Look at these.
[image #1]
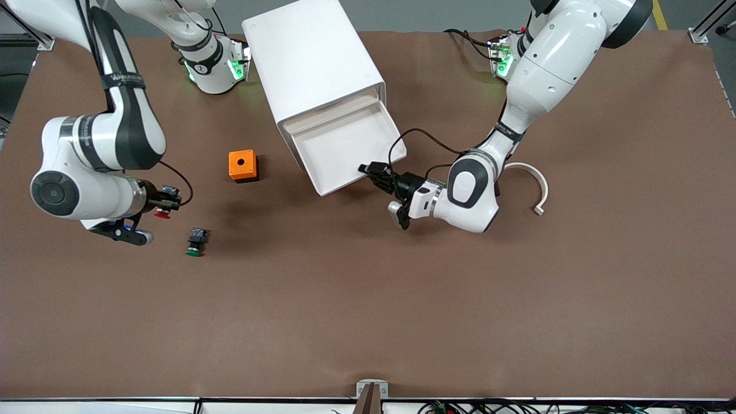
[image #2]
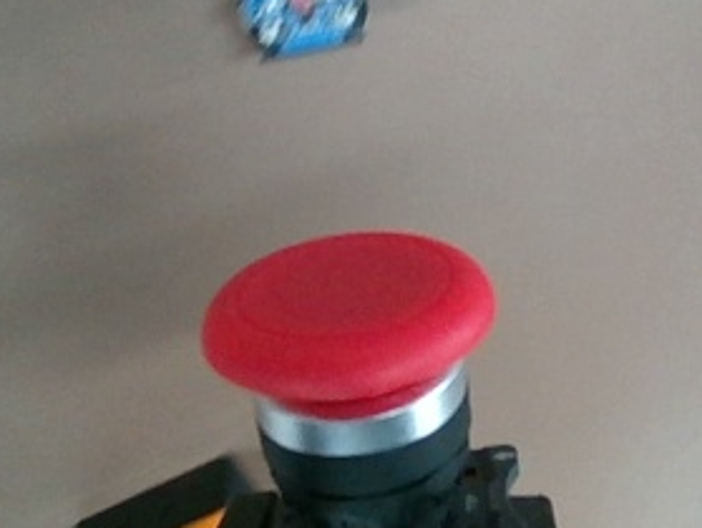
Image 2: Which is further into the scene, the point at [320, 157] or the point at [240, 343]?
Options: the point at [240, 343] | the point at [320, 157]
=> the point at [320, 157]
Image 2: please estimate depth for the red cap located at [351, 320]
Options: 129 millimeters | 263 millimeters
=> 129 millimeters
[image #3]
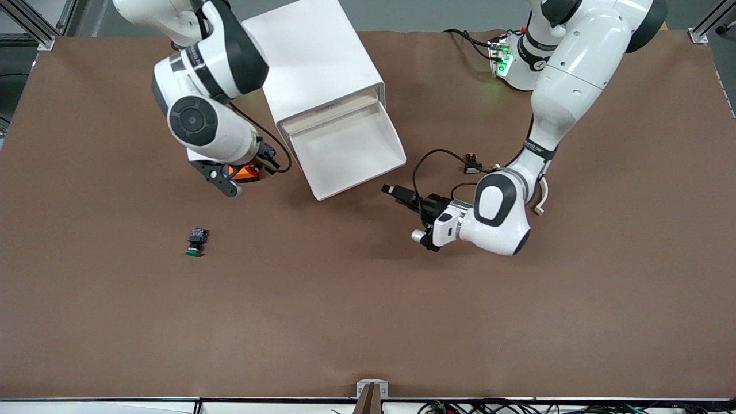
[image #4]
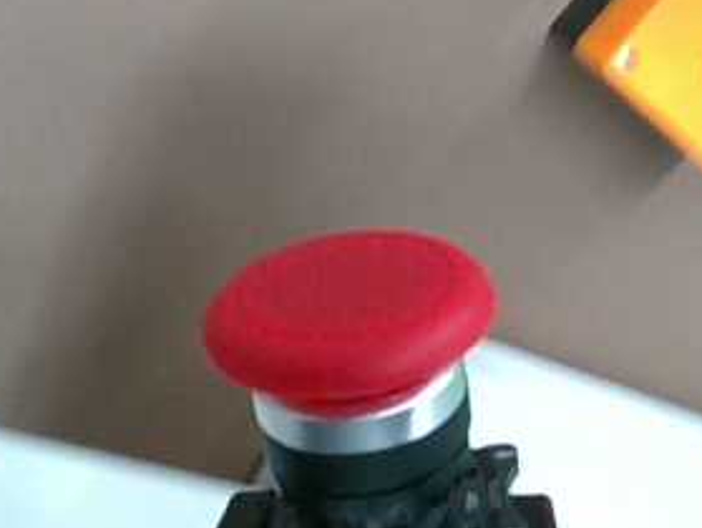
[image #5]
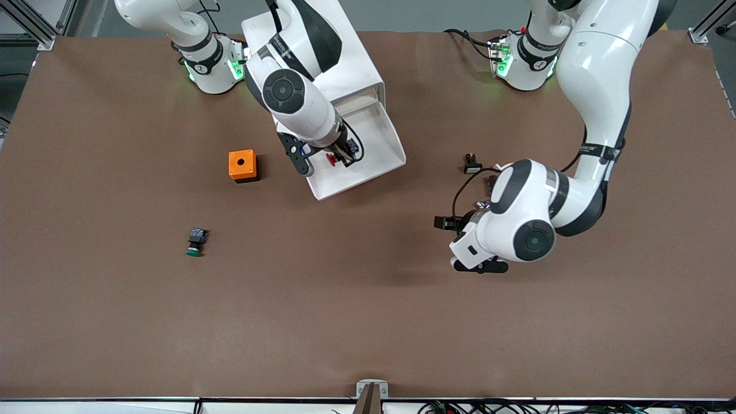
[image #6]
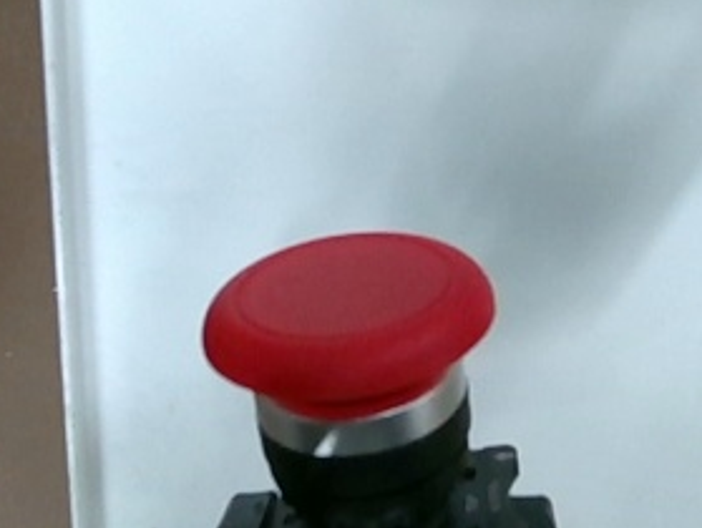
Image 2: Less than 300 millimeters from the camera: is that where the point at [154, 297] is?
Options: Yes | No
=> No
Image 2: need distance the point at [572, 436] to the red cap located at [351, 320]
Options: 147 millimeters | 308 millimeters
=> 308 millimeters
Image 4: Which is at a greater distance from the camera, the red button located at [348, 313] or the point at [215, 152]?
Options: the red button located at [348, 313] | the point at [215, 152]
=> the point at [215, 152]
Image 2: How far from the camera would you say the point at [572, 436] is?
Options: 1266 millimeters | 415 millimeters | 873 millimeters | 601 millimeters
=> 415 millimeters
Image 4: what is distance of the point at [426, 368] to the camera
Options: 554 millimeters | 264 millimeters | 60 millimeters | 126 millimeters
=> 126 millimeters
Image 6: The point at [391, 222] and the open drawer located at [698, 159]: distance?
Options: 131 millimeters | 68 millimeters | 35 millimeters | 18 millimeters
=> 68 millimeters
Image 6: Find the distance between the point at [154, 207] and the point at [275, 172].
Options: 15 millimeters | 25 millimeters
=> 25 millimeters
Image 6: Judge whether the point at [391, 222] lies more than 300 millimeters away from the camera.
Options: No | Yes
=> No
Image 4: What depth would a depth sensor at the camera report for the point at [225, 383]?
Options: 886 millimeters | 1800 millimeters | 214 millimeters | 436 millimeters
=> 436 millimeters
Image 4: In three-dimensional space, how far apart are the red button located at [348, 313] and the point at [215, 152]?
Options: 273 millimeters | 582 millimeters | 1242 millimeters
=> 273 millimeters
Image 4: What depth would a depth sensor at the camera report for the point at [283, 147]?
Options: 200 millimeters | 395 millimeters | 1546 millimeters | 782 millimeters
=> 395 millimeters
